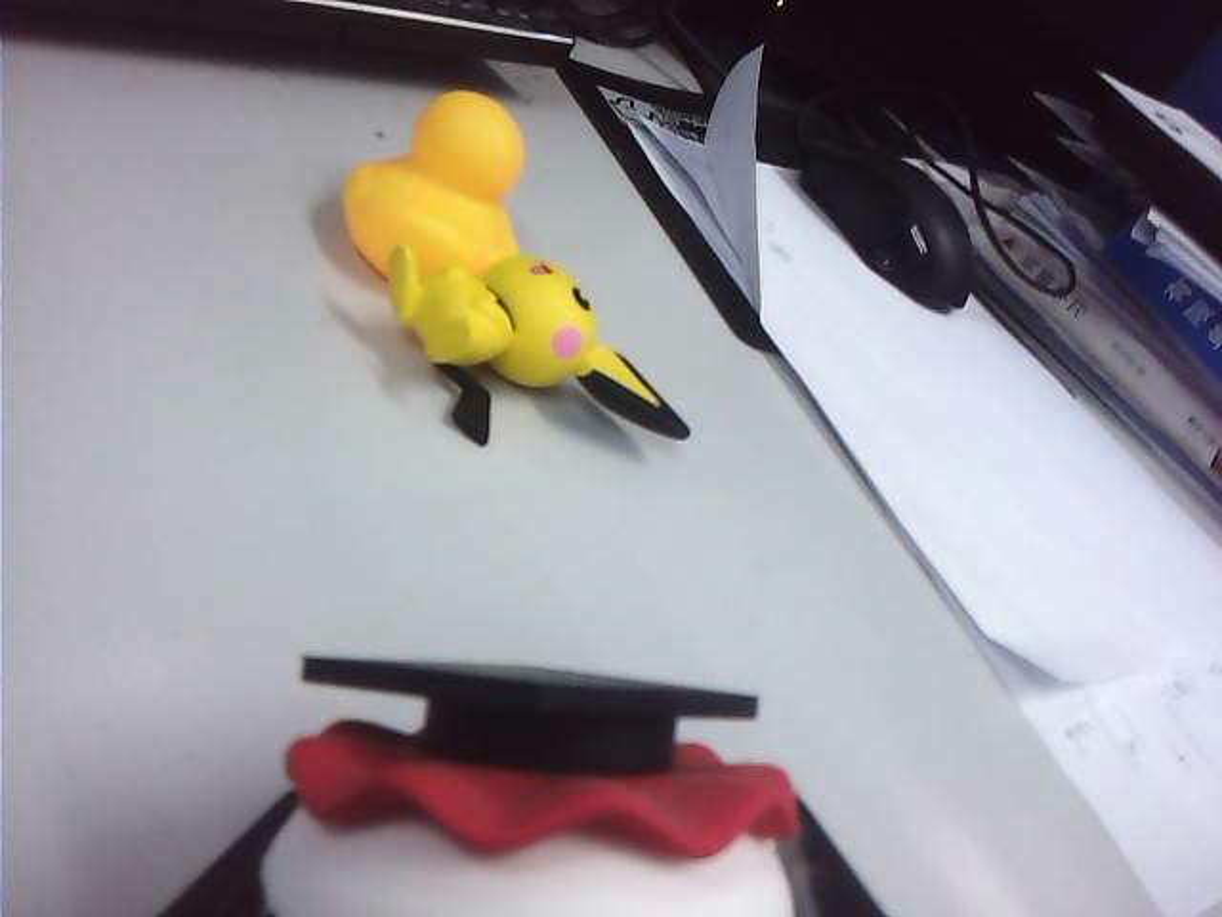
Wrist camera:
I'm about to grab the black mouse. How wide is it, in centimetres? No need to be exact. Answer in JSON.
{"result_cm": 5}
